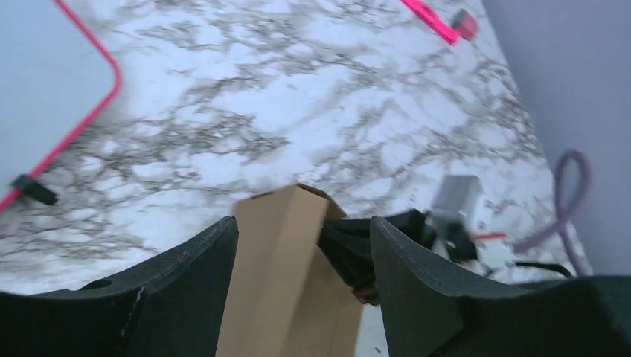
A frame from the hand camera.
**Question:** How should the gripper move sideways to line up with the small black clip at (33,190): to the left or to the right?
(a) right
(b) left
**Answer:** (b) left

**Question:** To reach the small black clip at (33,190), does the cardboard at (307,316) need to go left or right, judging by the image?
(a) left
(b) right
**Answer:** (a) left

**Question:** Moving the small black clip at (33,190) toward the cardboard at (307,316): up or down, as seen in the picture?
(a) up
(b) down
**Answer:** (b) down

